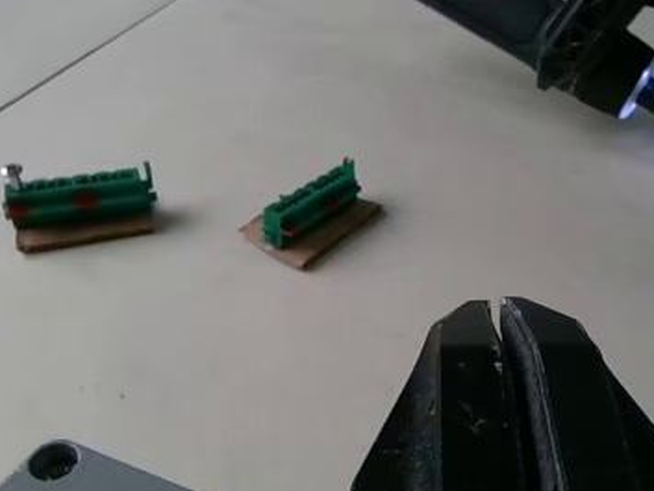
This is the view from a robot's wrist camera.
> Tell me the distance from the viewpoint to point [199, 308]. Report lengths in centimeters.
24.5 centimeters.
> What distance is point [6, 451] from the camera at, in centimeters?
19.9 centimeters.
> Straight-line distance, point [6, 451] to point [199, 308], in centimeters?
7.0 centimeters.
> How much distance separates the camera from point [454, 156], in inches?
12.8 inches.
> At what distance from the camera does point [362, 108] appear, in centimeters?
35.4 centimeters.
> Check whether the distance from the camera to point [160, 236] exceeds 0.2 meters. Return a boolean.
True
